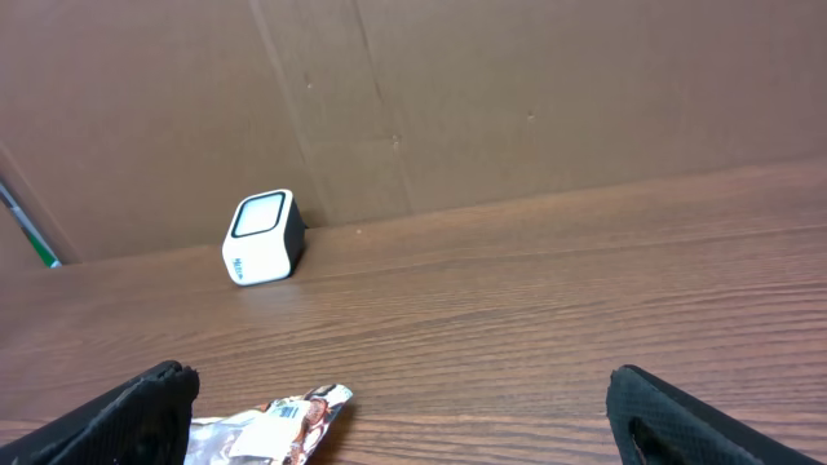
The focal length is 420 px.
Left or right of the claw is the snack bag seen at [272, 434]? Left, as far as I can tell.
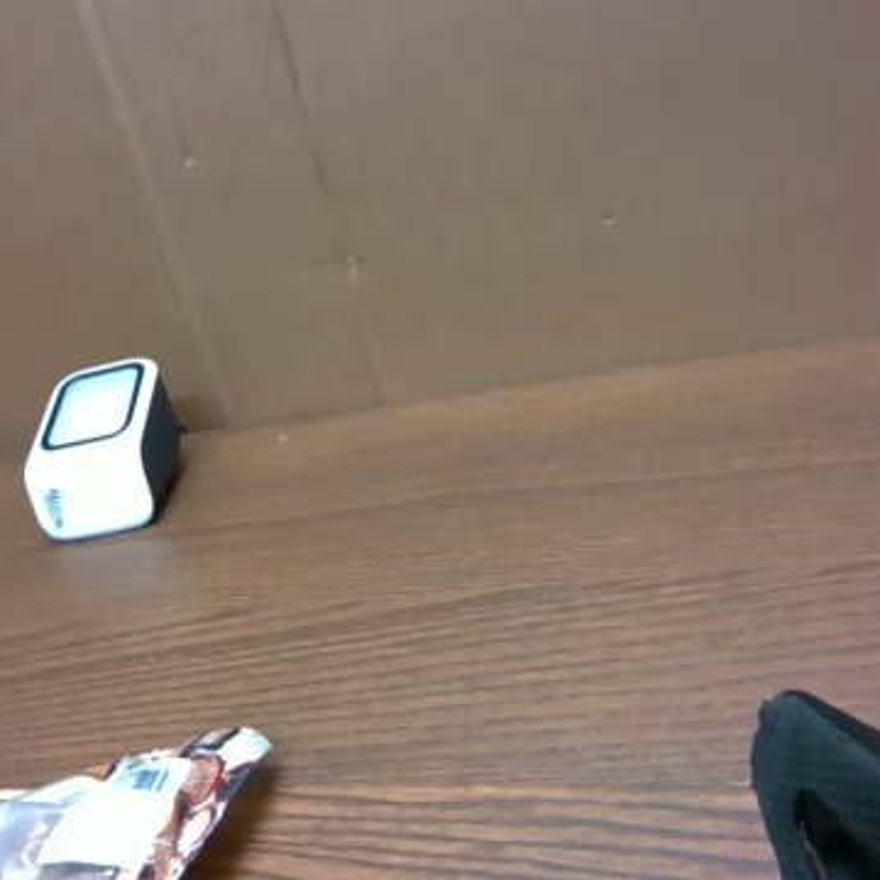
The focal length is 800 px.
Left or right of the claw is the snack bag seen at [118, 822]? Left, as far as I can tell.
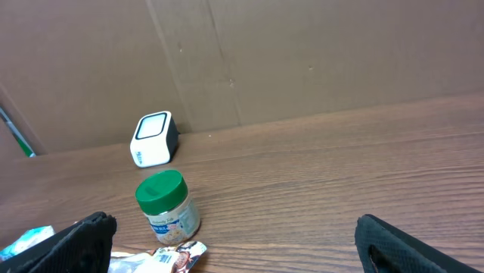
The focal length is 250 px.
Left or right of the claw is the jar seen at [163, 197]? Left, as far as I can tell.
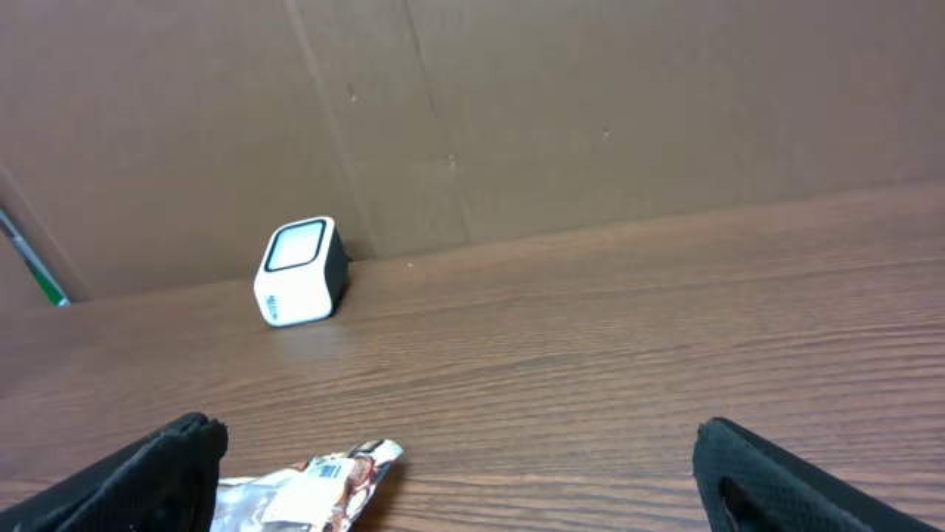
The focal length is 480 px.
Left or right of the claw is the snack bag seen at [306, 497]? Left, as far as I can tell.
